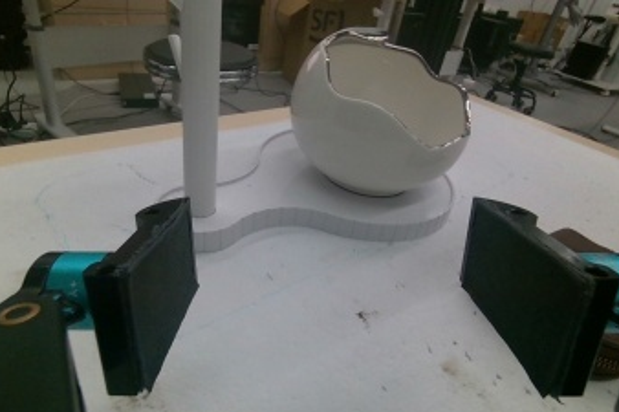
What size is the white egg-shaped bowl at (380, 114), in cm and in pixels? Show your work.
True size ≈ 12.4 cm
Edges: (305, 63), (446, 172)
Size in pixels = √((446 - 305)² + (172 - 63)²) = 178 px
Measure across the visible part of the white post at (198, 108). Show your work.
True size ≈ 2.0 cm
Edges: (183, 108), (219, 109)
Size in pixels = √((219 - 183)² + (109 - 108)²) = 36 px
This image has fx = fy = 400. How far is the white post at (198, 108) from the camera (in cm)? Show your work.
Depth = focal length · true size / size in pixels = 400 · 2.0 / 36 = 22.2 cm
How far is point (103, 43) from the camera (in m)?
2.125
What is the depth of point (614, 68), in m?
3.461
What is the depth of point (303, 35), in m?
2.571
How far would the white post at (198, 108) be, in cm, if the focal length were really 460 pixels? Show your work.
Depth = focal length · true size / size in pixels = 460 · 2.0 / 36 = 25.6 cm
